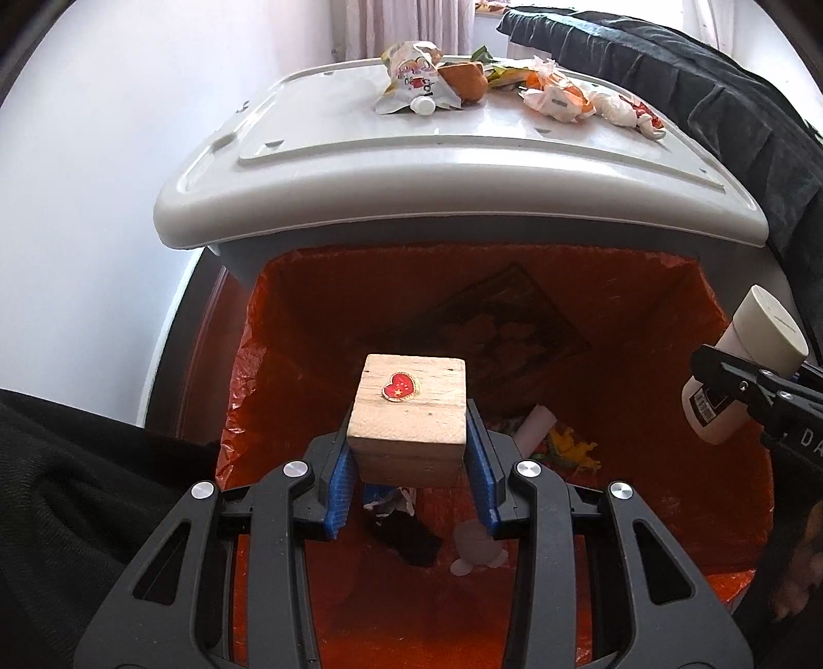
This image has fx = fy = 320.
The camera is separated from the wooden block at pixel [407, 423] by 91 mm.
Relative to the camera, the orange-lined bin sits at a depth of 270 mm.
The wooden block at pixel [407, 423] is approximately 35 mm in width.
The 3D distance between the white lid at pixel [309, 154] and the orange-lined bin at pixel [590, 333] comes to 286 mm.
From where the picture was taken, the white lid at pixel [309, 154] is about 192 mm away.
